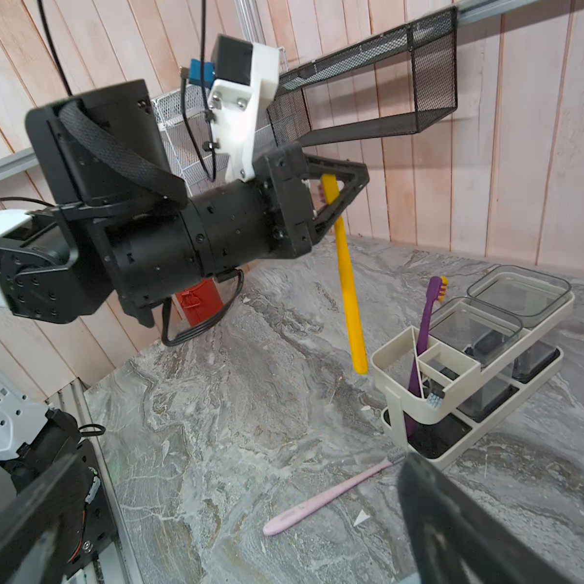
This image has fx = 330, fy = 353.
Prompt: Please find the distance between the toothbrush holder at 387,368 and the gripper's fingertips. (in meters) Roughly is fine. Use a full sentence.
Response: Measured from the fingertips, the toothbrush holder at 387,368 is 0.33 m away.

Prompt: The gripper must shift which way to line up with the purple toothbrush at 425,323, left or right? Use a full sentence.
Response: To line up with the purple toothbrush at 425,323, the gripper must shift right.

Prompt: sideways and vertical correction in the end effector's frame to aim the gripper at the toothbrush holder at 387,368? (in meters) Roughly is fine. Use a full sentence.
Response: The sideways and vertical offset from the gripper's axis to the toothbrush holder at 387,368 is 0.16 m right and 0.16 m down.

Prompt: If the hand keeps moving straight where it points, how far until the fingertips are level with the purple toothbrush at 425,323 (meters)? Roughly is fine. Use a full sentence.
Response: The axial distance from the jaws to the purple toothbrush at 425,323 is 0.25 m.

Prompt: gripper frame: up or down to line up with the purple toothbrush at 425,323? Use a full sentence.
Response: For pointing at the purple toothbrush at 425,323, the required vertical shift in gripper coordinates is down.

